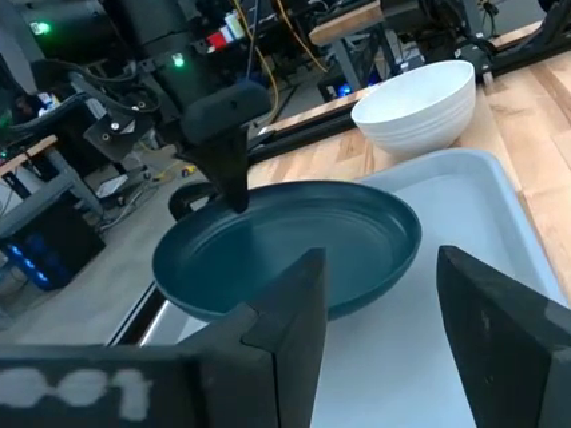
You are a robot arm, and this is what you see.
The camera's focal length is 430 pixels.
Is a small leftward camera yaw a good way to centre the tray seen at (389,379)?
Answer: No
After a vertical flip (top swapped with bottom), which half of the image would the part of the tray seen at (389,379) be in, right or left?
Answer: Right
